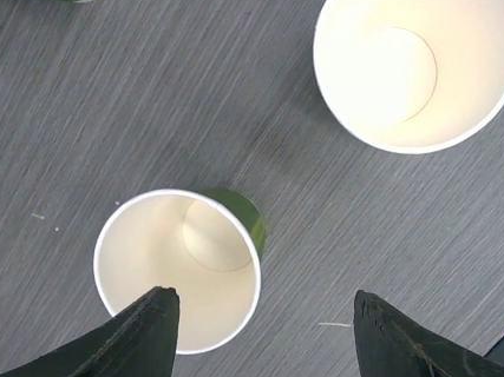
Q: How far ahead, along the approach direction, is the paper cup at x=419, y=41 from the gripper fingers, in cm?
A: Looking down the gripper's axis, the fingertips are behind the paper cup at x=419, y=41 by 20.0 cm.
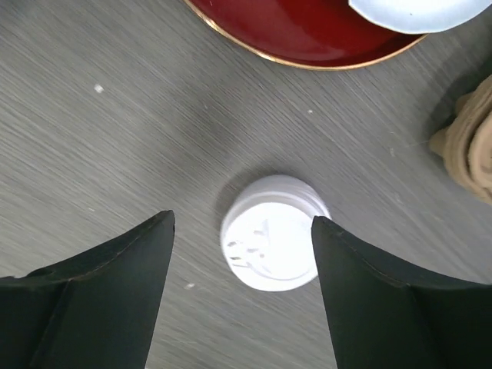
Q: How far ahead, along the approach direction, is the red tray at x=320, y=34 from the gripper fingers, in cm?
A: Looking down the gripper's axis, the fingertips are behind the red tray at x=320, y=34 by 16.9 cm.
